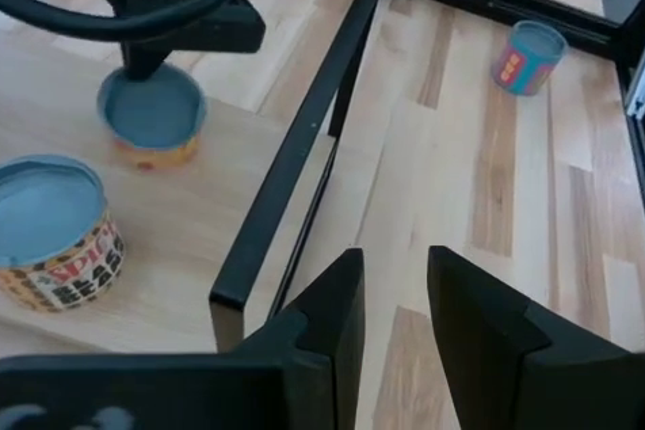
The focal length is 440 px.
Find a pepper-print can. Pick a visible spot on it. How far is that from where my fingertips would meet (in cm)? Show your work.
Where the fingertips would meet: at (395, 267), depth ≈ 11.0 cm
Pepper-print can: at (30, 227), depth ≈ 21.3 cm
Ahead = object depth − fingertip depth = 21.3 − 11.0 = 10.3 cm
Right of the fingertips ≈ -16.9 cm
Down from the fingertips ≈ -0.1 cm
Total distance = √(ahead² + right² + down²) = √(10.3² + (-16.9)² + (-0.1)²) = 19.8 cm
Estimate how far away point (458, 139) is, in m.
0.450
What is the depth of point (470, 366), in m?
0.076
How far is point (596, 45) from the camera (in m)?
0.597
